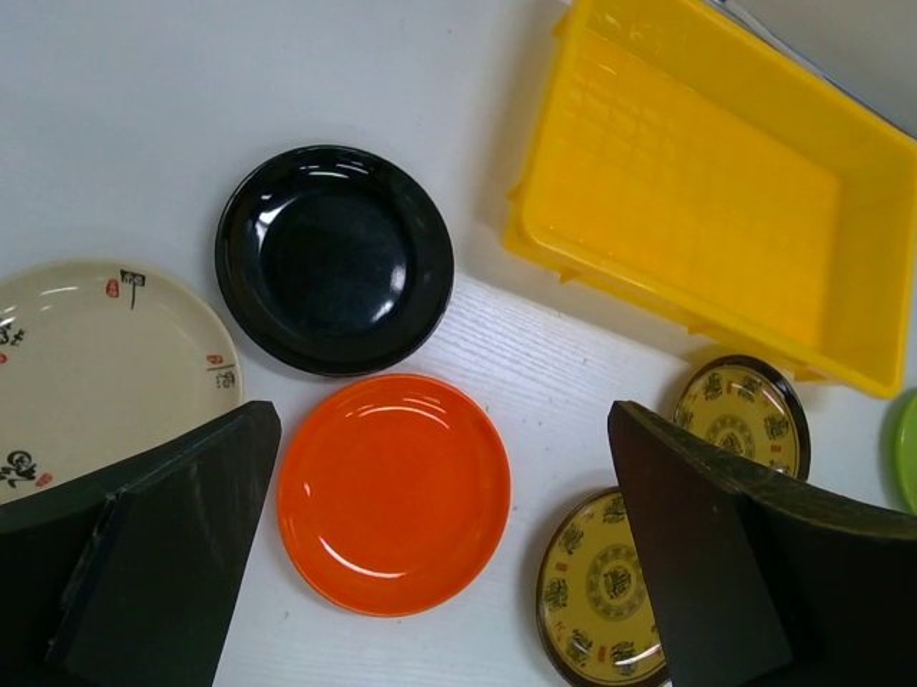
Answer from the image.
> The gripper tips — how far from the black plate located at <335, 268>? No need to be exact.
24 cm
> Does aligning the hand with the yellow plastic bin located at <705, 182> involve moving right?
yes
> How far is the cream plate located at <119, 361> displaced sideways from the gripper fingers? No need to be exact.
left by 19 cm
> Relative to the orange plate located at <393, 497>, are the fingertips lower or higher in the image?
higher
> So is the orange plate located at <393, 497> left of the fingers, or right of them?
left
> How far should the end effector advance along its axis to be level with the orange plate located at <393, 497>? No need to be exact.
7 cm
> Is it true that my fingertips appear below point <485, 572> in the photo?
no
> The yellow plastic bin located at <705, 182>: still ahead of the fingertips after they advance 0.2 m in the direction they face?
yes
